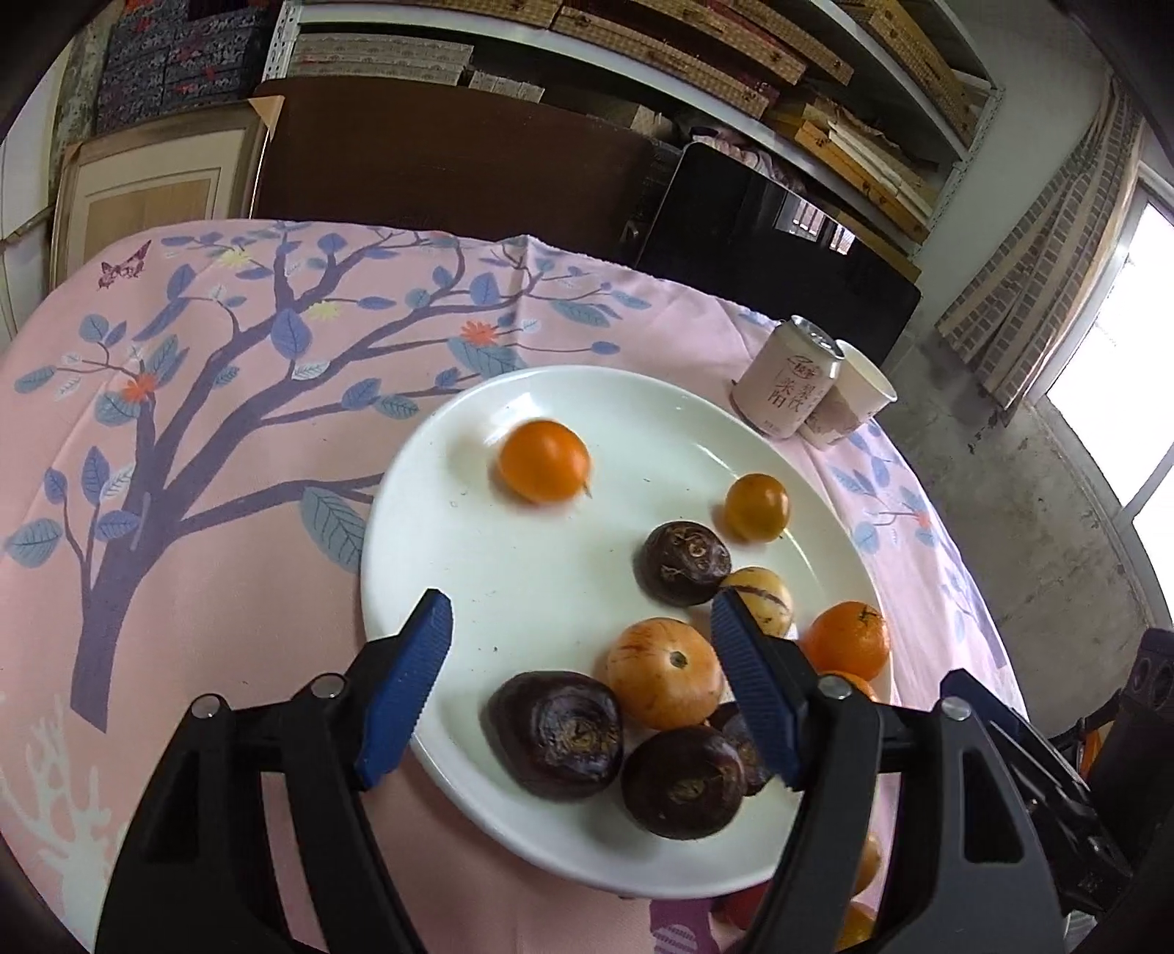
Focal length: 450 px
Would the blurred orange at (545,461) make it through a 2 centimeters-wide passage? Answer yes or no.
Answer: No.
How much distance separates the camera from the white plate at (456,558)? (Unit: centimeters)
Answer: Around 17 centimeters.
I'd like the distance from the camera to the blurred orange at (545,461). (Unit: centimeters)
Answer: Around 19 centimeters.
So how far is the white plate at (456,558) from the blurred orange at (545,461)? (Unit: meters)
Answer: Around 0.06 meters.
